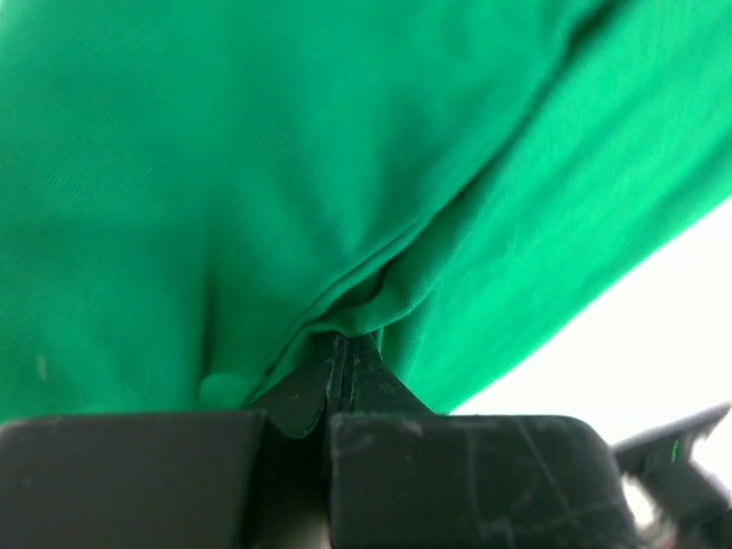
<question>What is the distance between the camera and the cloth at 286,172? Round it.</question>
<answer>Around 11cm.</answer>
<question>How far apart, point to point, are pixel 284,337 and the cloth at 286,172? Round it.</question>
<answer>The distance is about 5cm.</answer>
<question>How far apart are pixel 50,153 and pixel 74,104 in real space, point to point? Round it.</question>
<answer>~1cm</answer>
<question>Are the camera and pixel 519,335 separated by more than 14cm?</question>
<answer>Yep.</answer>
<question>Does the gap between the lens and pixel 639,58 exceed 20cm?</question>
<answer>Nope.</answer>
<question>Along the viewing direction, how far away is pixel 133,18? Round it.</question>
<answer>That's 8cm.</answer>
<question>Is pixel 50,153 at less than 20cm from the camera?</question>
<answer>Yep.</answer>
